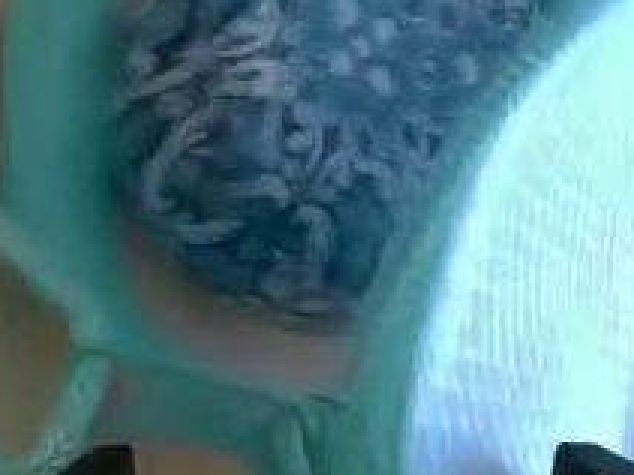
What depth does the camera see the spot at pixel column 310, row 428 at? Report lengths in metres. 0.092 m.
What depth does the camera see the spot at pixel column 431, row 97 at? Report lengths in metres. 0.125 m.
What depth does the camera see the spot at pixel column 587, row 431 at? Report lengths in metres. 0.120 m.
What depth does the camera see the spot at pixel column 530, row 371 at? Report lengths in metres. 0.109 m.
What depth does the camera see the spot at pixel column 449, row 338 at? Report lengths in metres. 0.097 m.
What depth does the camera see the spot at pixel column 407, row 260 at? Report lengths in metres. 0.097 m.
